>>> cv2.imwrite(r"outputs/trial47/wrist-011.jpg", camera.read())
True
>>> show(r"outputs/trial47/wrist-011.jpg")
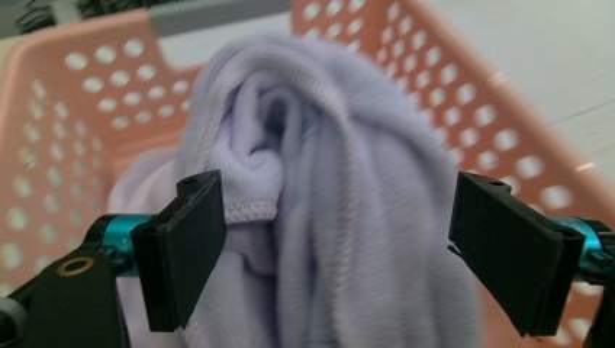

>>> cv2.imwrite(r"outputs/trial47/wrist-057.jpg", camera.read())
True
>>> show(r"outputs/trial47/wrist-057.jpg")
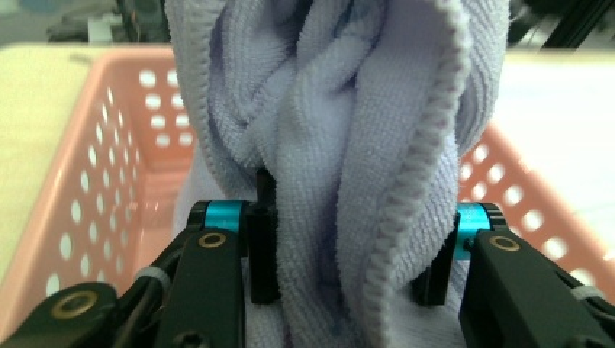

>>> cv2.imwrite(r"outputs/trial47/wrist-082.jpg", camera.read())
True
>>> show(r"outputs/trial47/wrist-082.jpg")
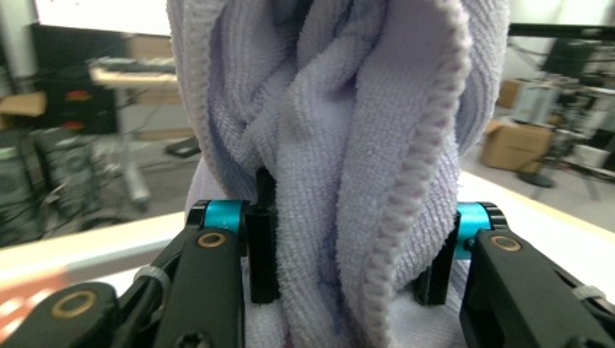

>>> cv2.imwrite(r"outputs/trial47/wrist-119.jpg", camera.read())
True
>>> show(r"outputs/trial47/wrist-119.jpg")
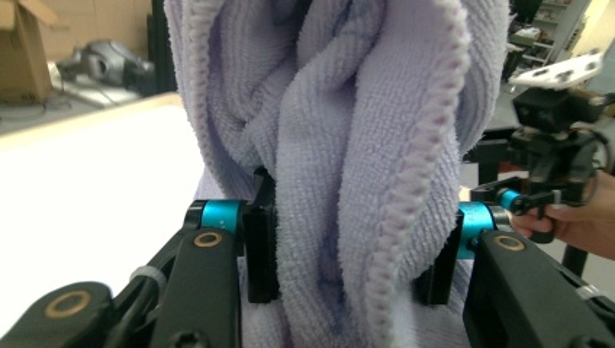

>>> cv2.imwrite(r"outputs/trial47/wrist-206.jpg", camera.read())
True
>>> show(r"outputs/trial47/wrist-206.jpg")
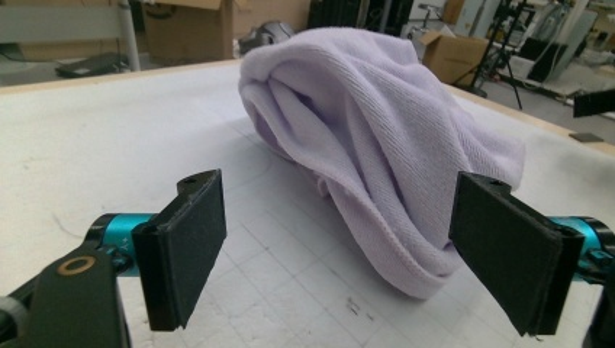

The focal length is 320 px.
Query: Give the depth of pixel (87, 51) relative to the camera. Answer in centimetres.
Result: 199.4 centimetres
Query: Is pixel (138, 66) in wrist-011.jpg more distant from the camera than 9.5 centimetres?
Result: yes
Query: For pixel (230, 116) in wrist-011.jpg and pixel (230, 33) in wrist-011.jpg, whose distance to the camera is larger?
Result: pixel (230, 33) in wrist-011.jpg
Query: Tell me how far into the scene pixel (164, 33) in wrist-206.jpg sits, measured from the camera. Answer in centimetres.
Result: 207.8 centimetres
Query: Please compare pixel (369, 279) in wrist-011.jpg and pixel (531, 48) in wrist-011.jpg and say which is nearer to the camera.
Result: pixel (369, 279) in wrist-011.jpg
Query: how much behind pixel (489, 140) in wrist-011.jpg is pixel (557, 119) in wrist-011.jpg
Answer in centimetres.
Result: 8.2 centimetres
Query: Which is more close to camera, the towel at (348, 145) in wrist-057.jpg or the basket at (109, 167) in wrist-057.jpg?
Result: the towel
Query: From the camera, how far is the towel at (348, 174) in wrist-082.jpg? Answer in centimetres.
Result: 6.8 centimetres
